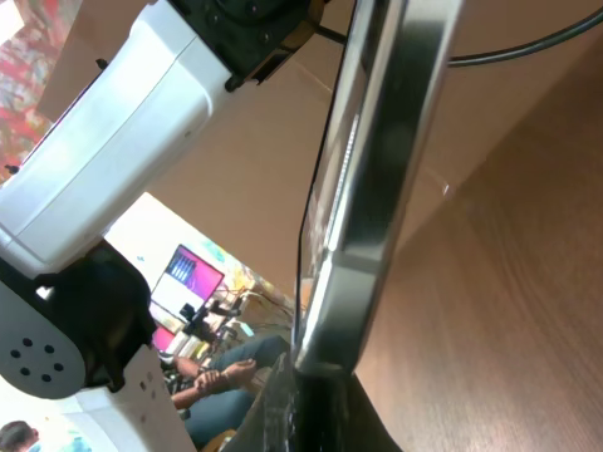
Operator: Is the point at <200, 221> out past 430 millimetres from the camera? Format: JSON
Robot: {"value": true}
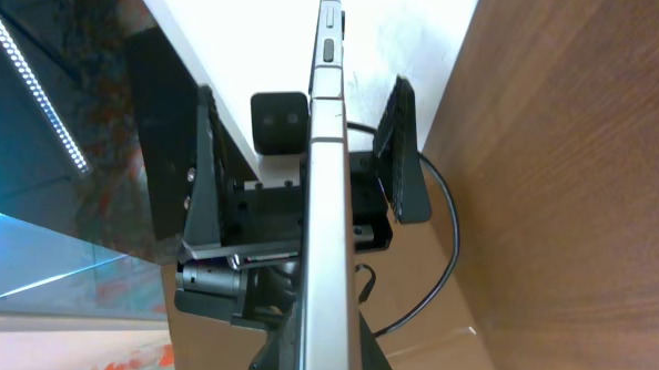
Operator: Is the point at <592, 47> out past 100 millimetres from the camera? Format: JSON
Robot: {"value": true}
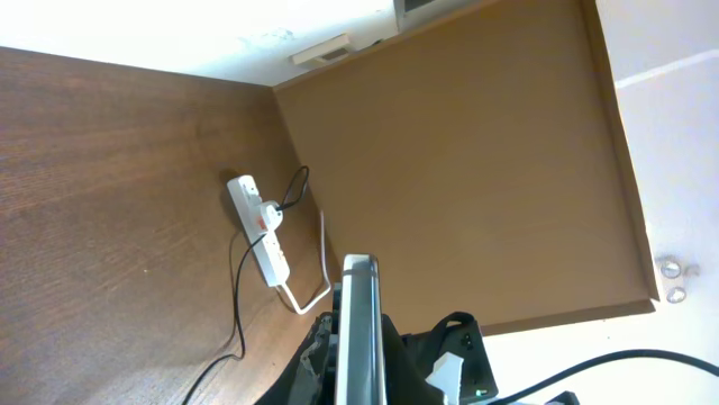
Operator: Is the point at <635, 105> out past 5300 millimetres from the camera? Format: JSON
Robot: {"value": false}
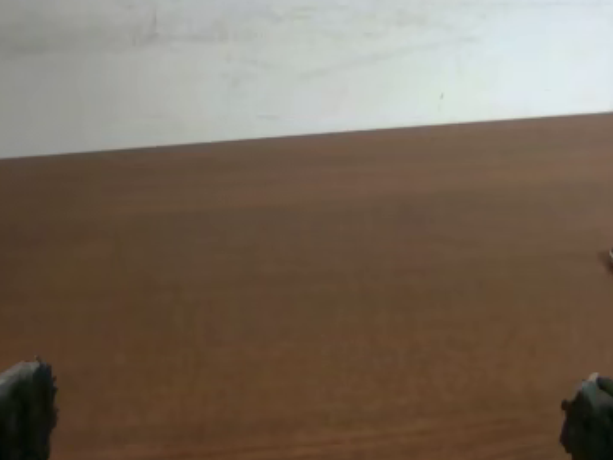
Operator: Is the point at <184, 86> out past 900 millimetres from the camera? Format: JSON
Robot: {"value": false}
